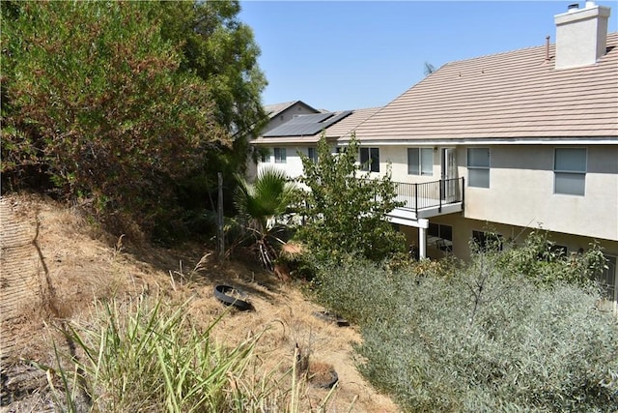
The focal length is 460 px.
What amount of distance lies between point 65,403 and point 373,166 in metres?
16.7

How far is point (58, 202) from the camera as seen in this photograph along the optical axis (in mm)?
10727

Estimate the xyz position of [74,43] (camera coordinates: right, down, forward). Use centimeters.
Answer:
(-448, -312, 874)

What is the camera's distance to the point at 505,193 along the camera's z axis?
1440cm

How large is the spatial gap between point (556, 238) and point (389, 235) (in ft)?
16.6

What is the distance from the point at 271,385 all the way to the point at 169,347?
93 cm

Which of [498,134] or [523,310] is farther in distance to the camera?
[498,134]

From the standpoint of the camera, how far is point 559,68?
48.8 ft

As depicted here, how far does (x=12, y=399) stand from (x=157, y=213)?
288 inches

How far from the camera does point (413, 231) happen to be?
1850 centimetres

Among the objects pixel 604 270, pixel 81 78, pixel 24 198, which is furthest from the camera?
pixel 604 270

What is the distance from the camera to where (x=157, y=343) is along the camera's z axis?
3.29 meters

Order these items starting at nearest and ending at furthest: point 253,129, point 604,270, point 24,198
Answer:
point 24,198
point 604,270
point 253,129

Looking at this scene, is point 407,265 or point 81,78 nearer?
point 81,78

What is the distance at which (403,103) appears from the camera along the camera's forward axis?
64.0 ft

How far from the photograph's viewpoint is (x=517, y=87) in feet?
51.5

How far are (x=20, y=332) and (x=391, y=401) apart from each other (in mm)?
5157

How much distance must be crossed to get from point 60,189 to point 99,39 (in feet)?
12.3

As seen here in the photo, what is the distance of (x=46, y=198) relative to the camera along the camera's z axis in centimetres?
1070

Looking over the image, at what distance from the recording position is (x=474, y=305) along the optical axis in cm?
693

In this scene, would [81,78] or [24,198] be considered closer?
[81,78]

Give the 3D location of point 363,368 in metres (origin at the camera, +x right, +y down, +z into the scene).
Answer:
(0.87, 2.56, 7.25)

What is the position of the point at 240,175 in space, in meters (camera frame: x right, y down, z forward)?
(-2.27, -1.03, 15.23)
